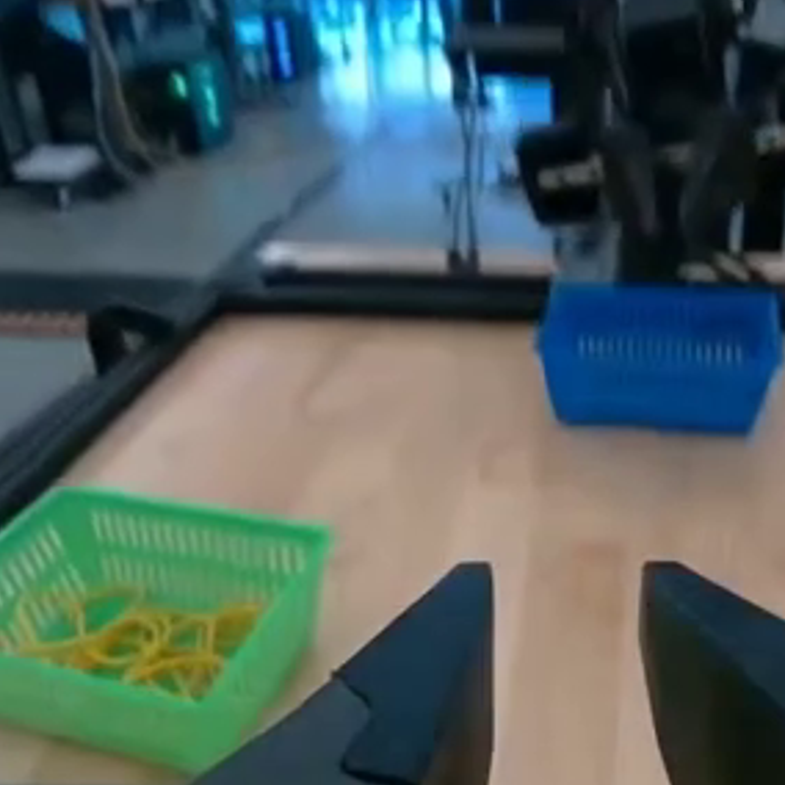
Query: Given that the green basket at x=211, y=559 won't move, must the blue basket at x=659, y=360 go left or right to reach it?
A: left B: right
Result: A
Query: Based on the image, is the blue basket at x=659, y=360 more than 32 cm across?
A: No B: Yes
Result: A
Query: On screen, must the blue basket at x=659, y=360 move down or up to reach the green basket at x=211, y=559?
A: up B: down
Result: B
